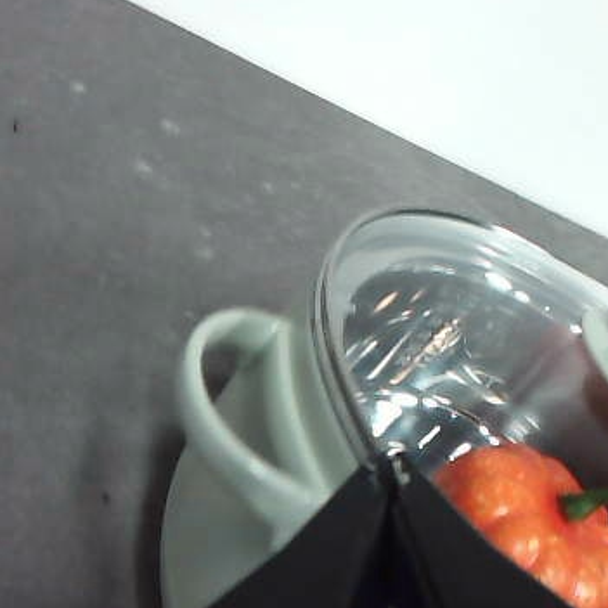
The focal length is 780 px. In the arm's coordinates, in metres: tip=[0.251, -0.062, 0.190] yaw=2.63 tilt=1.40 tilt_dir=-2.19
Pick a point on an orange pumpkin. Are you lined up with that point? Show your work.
Orange pumpkin: at (530, 518)
Where the gripper would land if lowered vertically: below the image
Gap right in the image ≈ 0.105 m
Gap up in the image ≈ 0.104 m
Image right, in the arm's axes = (cos(yaw), sin(yaw)) = (cos(2.63), sin(2.63)) = (-0.872, 0.490)
Image up, in the arm's axes = (-sin(yaw), cos(yaw)) = (-0.490, -0.872)
Move = gap right × image right + gap up × image up = 0.105 × (-0.872, 0.490) + 0.104 × (-0.490, -0.872) = (-0.143, -0.039) m
New position = tip + move = (0.251, -0.062) + (-0.143, -0.039) = (0.108, -0.101) m
Distance to move = √((-0.143)² + (-0.039)²) = 0.148 m
Lined up (within 0.02 m)? 0.148 ≥ 0.02, so no
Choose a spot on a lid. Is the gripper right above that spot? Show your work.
Lid: at (513, 355)
Where the gripper would land if lowered vertically: below the image
Gap right in the image ≈ 0.117 m
Gap up in the image ≈ 0.217 m
Image right, in the arm's axes = (cos(yaw), sin(yaw)) = (cos(2.63), sin(2.63)) = (-0.872, 0.490)
Image up, in the arm's axes = (-sin(yaw), cos(yaw)) = (-0.490, -0.872)
Move = gap right × image right + gap up × image up = 0.117 × (-0.872, 0.490) + 0.217 × (-0.490, -0.872) = (-0.208, -0.132) m
New position = tip + move = (0.251, -0.062) + (-0.208, -0.132) = (0.043, -0.194) m
Distance to move = √((-0.208)² + (-0.132)²) = 0.246 m
Lined up (within 0.02 m)? 0.246 ≥ 0.02, so no
